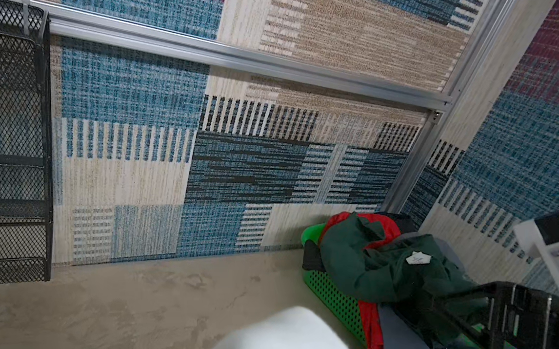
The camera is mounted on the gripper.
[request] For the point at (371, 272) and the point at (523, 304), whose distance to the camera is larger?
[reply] The point at (371, 272).
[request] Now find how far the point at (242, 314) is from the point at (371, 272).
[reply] 229 millimetres.
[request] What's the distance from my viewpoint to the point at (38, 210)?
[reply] 459 millimetres.
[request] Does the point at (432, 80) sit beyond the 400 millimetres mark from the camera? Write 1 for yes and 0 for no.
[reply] 1
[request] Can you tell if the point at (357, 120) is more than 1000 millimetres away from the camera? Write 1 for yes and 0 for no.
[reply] 0
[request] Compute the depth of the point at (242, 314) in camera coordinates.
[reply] 568 millimetres.
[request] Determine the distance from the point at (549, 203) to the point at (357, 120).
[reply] 361 millimetres.
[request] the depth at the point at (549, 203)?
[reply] 677 millimetres.
